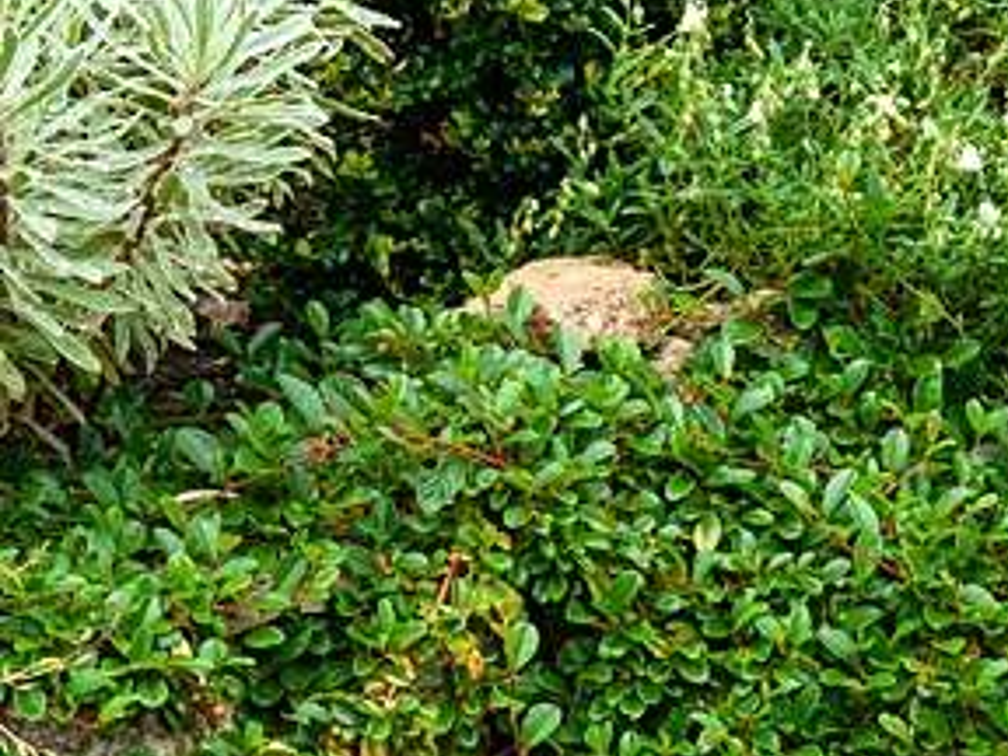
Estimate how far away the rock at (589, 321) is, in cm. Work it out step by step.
Edge pixels: (499, 281), (707, 327)
Actual size ≈ 27.1 cm
Size in pixels = √((707 − 499)² + (327 − 281)²) = 213 px
Focal length ≈ 3470 px
Depth = focal length × actual size / size in pixels = 3470 × 27.1 / 213 = 441.5 cm
